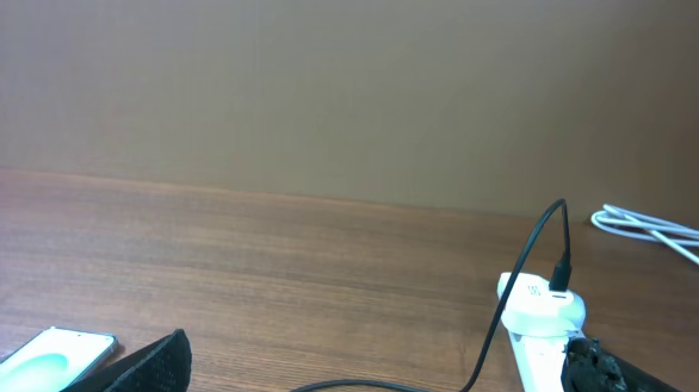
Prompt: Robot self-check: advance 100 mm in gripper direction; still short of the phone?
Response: Yes.

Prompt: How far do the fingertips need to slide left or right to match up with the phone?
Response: My estimate is 255 mm left.

